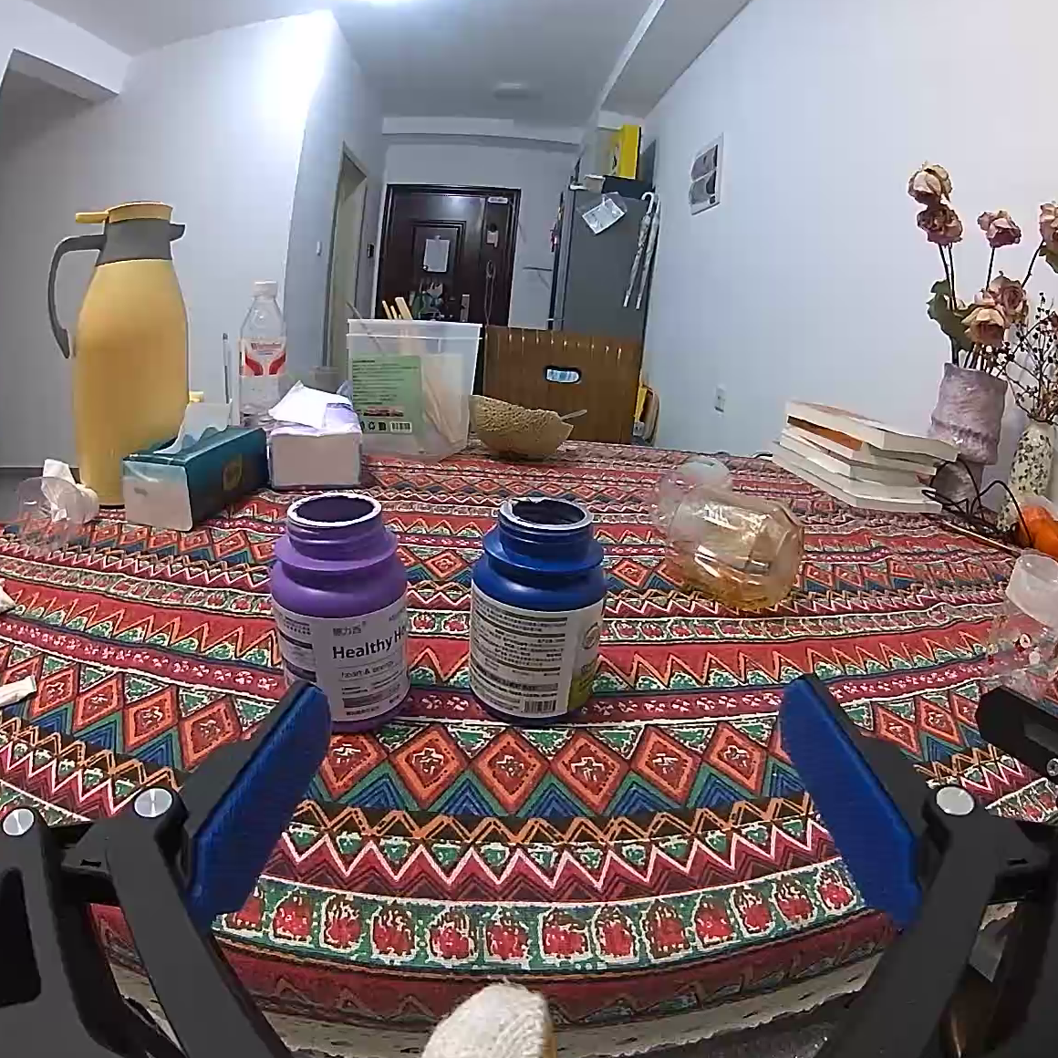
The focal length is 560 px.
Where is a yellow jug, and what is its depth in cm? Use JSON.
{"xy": [129, 356], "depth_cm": 40.8}
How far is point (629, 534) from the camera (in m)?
0.516
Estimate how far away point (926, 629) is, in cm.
37.1
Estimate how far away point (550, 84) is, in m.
3.006
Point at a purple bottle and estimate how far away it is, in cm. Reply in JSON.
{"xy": [337, 582], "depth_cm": 21.1}
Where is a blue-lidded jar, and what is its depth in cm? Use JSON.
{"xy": [539, 582], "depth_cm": 23.7}
